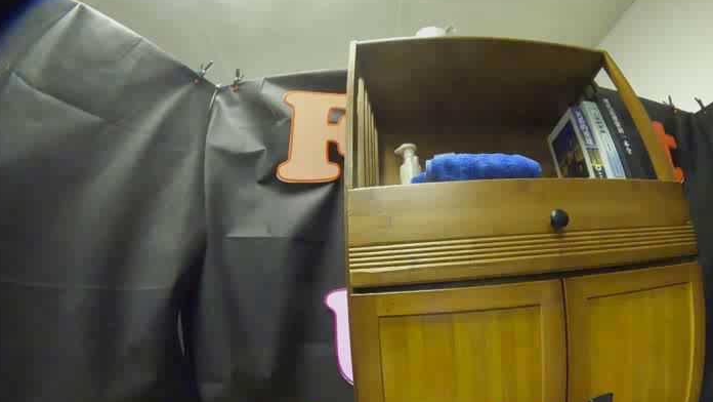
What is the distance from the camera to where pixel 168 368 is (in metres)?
0.446

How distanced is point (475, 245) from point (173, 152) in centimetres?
64.6

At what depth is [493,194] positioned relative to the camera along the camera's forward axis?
38.9 cm

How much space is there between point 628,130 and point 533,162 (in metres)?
0.314

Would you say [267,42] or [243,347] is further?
[267,42]

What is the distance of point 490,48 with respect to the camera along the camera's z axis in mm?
582

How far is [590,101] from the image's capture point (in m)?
0.557

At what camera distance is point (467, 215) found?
0.381 meters

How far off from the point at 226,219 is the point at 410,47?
563 millimetres

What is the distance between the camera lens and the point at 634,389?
9.79 inches

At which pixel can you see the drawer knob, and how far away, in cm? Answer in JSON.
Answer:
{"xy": [559, 217], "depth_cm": 34.3}

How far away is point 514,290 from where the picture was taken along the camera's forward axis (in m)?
0.334

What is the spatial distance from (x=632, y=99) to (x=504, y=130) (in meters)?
0.361

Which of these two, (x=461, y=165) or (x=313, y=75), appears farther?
(x=313, y=75)

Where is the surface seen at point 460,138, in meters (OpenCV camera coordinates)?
(0.254, -0.186, 0.788)

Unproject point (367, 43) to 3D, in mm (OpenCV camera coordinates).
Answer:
(10, -375, 612)

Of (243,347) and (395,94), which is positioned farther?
(395,94)

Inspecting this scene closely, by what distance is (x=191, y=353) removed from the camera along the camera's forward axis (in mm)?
513

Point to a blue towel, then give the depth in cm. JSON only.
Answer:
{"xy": [475, 167], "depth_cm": 43.0}

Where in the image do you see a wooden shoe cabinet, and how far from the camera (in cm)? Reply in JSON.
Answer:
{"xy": [521, 297], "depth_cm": 32.9}
